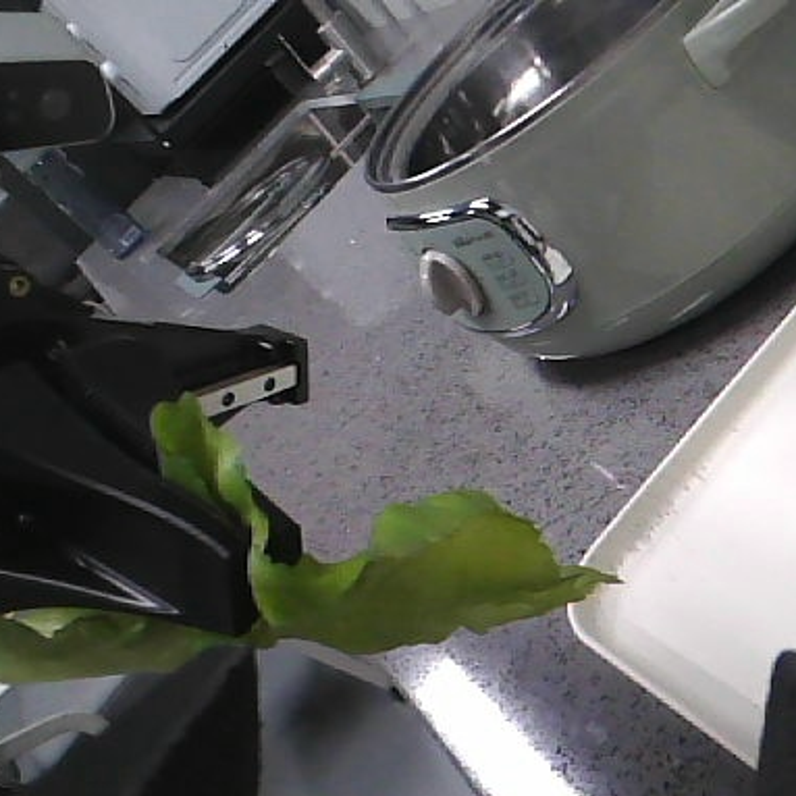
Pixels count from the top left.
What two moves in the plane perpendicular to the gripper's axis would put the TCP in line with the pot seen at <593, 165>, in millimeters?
34 millimeters right, 35 millimeters up
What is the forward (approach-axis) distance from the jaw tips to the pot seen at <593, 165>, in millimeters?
about 337 millimeters
